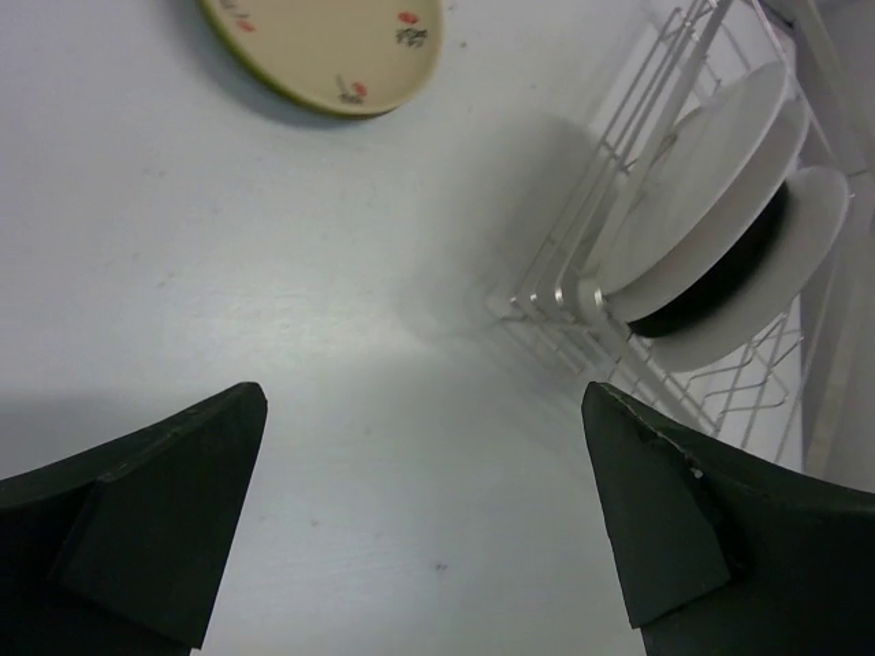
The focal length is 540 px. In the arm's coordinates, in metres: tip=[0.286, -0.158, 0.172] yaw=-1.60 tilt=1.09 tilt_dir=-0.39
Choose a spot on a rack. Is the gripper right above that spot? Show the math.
Rack: at (591, 304)
Where the gripper would land: (259, 390)
Offset right in the image ~ 0.152 m
Offset up in the image ~ 0.046 m
Image right, in the arm's axes = (cos(yaw), sin(yaw)) = (cos(-1.60), sin(-1.60)) = (-0.029, -1.000)
Image up, in the arm's axes = (-sin(yaw), cos(yaw)) = (1.000, -0.029)
Move = offset right * image right + offset up * image up = 0.152 * (-0.029, -1.000) + 0.046 * (1.000, -0.029) = (0.042, -0.153) m
New position = tip + move = (0.286, -0.158) + (0.042, -0.153) = (0.328, -0.311) m
Distance to move = sqrt(0.042**2 + (-0.153)**2) = 0.159 m
Lined up (within 0.02 m)? 0.159 >= 0.02, so no
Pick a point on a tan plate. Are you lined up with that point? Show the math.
Tan plate: at (334, 49)
Where the gripper would land: (259, 390)
Offset right in the image ~ 0.030 m
Offset up in the image ~ 0.194 m
Image right, in the arm's axes = (cos(yaw), sin(yaw)) = (cos(-1.60), sin(-1.60)) = (-0.029, -1.000)
Image up, in the arm's axes = (-sin(yaw), cos(yaw)) = (1.000, -0.029)
Move = offset right * image right + offset up * image up = 0.030 * (-0.029, -1.000) + 0.194 * (1.000, -0.029) = (0.193, -0.036) m
New position = tip + move = (0.286, -0.158) + (0.193, -0.036) = (0.479, -0.194) m
Distance to move = sqrt(0.193**2 + (-0.036)**2) = 0.196 m
Lined up (within 0.02 m)? 0.196 >= 0.02, so no
